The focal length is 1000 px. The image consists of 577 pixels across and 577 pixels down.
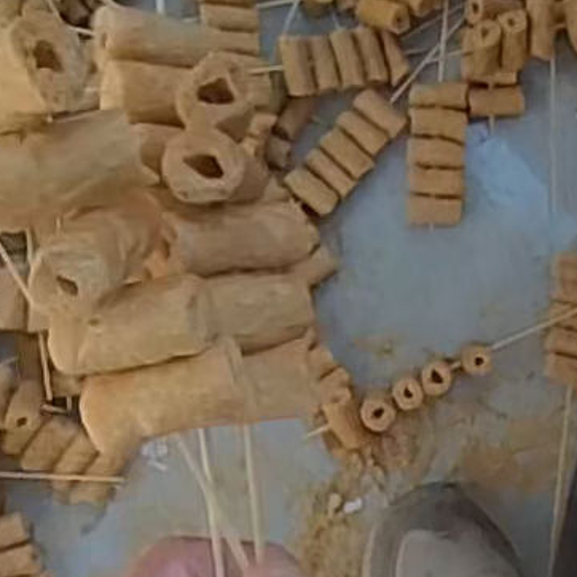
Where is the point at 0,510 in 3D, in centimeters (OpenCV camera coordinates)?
(-17.9, 13.9, 65.2)

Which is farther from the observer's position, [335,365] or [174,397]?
[335,365]

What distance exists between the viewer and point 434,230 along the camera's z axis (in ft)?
2.149

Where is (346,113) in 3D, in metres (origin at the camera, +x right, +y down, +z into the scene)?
(0.039, -0.116, 0.660)

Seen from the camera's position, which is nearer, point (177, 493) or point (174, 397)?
point (174, 397)

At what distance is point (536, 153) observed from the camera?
2.165 ft

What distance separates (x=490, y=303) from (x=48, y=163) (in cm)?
47.6

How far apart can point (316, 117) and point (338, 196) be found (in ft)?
0.194

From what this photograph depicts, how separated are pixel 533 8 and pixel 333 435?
30.0cm

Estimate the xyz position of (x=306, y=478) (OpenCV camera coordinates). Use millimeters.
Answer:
(12, 122, 652)

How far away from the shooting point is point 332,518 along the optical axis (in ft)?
2.133

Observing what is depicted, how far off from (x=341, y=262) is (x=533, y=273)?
127 millimetres

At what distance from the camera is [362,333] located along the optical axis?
0.668 metres

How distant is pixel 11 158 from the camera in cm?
22.0

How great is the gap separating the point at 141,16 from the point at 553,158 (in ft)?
1.413

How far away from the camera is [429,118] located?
0.654m

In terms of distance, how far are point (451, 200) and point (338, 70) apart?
11.2 centimetres

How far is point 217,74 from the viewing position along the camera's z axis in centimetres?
24.7

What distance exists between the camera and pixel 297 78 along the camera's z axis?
638 mm

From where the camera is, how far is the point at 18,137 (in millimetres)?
223
